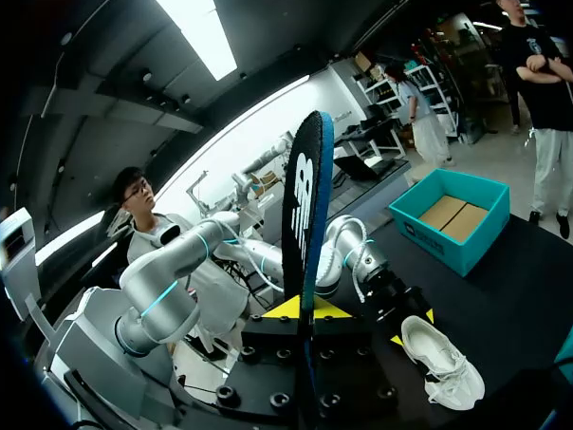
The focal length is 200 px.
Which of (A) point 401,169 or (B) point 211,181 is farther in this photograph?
(B) point 211,181

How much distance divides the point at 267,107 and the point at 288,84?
763 mm

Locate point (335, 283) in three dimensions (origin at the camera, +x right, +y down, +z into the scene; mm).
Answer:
(123, 175, 478)

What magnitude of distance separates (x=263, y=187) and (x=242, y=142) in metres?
1.203

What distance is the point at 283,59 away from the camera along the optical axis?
12.736 ft

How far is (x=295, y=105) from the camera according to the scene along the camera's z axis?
425.8 centimetres

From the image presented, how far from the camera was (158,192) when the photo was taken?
14.771 ft

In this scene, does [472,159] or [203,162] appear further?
[203,162]

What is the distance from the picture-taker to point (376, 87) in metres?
3.769

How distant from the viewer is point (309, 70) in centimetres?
404.3

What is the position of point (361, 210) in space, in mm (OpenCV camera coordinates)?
(505, -35, 1274)

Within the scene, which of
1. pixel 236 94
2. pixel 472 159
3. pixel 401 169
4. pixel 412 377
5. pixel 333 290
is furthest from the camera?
pixel 236 94

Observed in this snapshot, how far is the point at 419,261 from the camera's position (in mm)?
546

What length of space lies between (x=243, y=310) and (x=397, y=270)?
0.787 metres

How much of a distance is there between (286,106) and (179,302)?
479.5cm

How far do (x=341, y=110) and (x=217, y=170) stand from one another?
10.980 feet

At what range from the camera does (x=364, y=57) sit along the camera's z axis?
3.148 meters

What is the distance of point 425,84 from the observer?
2147 millimetres

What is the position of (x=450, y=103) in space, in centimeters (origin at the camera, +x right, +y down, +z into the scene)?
(249.4, -182.2, 197.0)

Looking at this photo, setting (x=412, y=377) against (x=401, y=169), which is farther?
(x=401, y=169)

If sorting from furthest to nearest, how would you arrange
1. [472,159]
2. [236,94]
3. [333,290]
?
1. [236,94]
2. [472,159]
3. [333,290]

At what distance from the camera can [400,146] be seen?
10.248ft

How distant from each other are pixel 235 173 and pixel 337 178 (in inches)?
37.17
